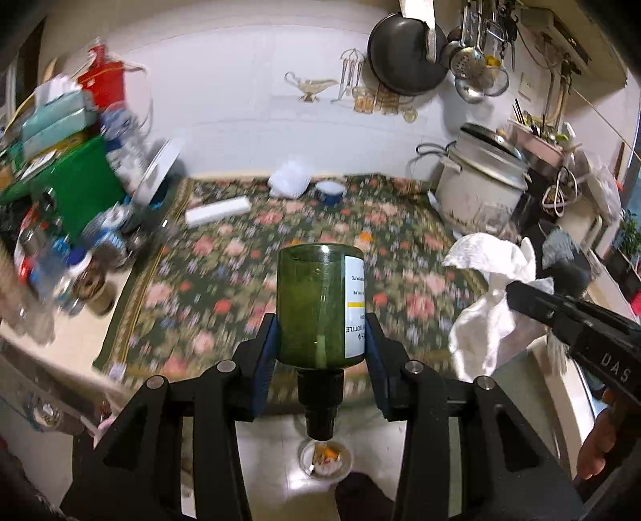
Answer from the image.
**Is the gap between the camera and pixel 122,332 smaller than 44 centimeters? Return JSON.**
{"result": true}

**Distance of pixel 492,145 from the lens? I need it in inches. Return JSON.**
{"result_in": 16.4}

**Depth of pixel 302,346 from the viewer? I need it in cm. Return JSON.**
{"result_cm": 9.4}

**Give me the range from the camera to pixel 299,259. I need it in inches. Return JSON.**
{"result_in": 4.0}

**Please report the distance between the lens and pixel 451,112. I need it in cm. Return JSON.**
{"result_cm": 54.6}

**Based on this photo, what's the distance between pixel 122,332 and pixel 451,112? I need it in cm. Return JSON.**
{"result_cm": 91.1}

